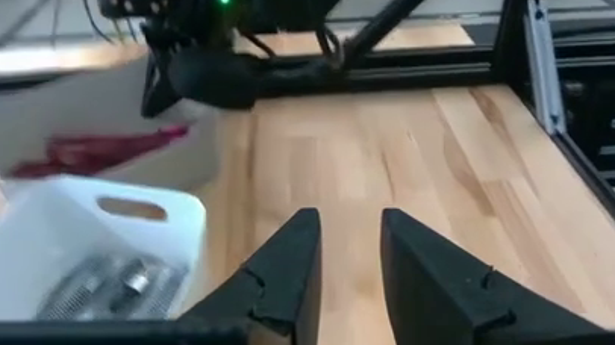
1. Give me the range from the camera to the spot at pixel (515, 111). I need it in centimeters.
55.1
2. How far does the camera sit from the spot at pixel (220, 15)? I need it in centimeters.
35.8
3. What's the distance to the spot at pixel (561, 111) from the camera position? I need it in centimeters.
52.1
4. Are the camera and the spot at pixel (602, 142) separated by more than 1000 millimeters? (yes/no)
no
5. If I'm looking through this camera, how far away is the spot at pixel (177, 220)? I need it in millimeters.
351
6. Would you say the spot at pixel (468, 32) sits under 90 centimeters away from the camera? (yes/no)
yes
